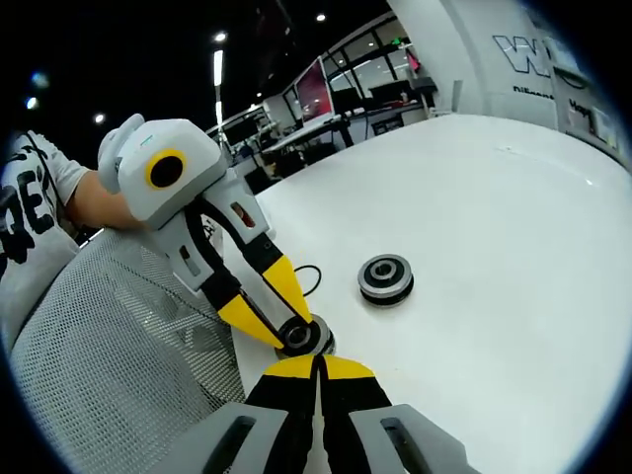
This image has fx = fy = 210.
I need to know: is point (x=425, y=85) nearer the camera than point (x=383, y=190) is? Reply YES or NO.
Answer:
NO
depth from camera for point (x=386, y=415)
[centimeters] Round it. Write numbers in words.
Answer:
Five centimetres
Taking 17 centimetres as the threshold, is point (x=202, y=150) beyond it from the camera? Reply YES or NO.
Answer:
NO
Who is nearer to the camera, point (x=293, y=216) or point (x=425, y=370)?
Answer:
Point (x=425, y=370)
